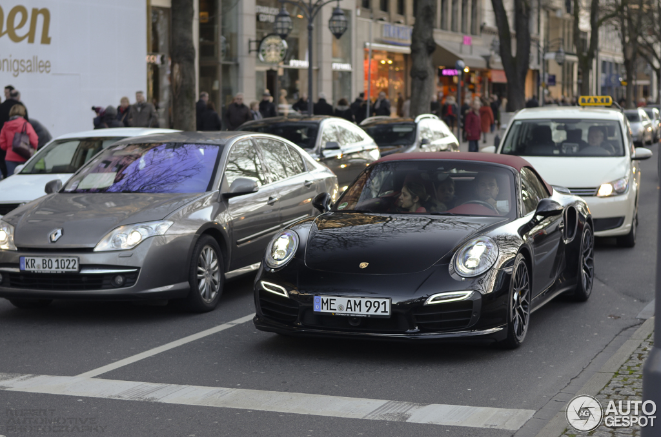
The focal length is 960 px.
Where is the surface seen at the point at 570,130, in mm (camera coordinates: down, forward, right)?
(-1147, 12484, 3122)

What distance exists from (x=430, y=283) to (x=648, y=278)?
4.34 m

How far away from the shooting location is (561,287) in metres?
7.75

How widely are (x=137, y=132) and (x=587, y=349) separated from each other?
285 inches

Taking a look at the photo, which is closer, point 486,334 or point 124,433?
point 124,433

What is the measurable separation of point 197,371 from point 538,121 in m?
8.02

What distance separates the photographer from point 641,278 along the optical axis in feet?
31.1

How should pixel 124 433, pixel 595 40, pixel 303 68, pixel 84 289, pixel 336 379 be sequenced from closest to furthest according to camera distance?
pixel 124 433
pixel 336 379
pixel 84 289
pixel 303 68
pixel 595 40

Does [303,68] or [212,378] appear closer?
[212,378]

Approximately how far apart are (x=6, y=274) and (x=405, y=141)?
11463 millimetres

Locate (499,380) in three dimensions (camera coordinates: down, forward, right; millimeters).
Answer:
(968, 5715, 1006)

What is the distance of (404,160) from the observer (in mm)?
7438

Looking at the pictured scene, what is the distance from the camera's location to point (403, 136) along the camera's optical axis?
718 inches

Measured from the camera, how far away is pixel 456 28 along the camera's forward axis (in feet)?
174

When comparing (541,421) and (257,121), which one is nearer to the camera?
(541,421)

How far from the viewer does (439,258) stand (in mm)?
6109

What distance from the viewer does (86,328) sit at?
24.2 feet

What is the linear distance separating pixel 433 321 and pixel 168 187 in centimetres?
318

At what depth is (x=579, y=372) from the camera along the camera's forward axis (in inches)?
233

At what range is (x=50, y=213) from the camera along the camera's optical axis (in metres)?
7.78

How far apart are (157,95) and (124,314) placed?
21288 mm

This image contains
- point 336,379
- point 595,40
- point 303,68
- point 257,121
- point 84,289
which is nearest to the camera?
point 336,379

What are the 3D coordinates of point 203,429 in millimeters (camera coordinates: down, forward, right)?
(1047, 4750, -628)
